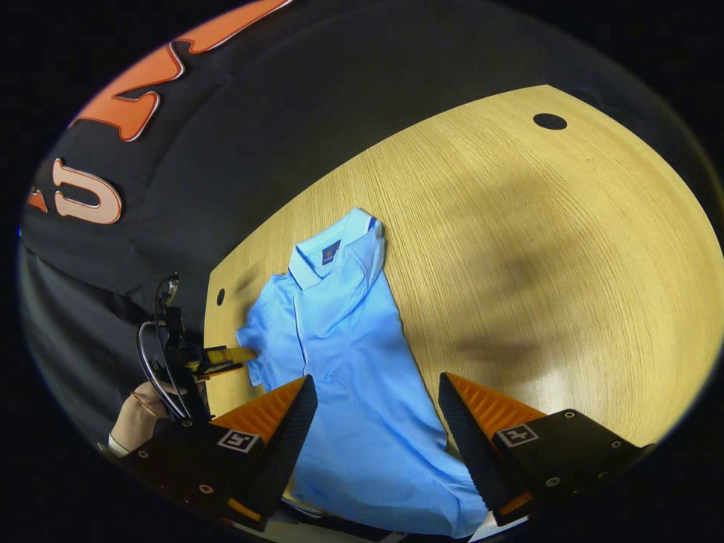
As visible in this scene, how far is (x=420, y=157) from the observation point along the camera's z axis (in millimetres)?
336

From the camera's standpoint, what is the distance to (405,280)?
0.275m

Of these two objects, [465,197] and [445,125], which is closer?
[465,197]

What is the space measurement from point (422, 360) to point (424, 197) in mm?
229

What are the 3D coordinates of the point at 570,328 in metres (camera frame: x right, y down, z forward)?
(0.184, 0.056, 0.148)

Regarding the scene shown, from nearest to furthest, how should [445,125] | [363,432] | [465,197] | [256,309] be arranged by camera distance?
1. [363,432]
2. [465,197]
3. [445,125]
4. [256,309]

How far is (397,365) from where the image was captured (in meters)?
0.235

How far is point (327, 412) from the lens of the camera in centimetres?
26.3

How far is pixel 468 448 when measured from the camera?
72mm

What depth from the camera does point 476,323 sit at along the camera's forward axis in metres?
0.209

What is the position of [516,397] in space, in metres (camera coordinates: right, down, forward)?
(0.137, 0.127, 0.155)

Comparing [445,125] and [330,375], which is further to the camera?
[445,125]

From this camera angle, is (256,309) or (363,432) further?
(256,309)

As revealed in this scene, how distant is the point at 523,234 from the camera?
206 mm

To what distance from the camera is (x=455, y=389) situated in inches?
4.43

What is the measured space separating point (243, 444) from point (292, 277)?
13.89 inches

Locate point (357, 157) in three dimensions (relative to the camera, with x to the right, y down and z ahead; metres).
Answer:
(-0.012, -0.261, 0.437)

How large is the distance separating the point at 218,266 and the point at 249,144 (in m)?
0.521

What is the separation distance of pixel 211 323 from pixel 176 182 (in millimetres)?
475

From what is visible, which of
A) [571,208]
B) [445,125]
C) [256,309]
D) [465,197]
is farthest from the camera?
[256,309]

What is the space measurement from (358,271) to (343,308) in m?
0.057

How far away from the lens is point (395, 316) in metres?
0.261

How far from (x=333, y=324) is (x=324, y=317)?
19mm
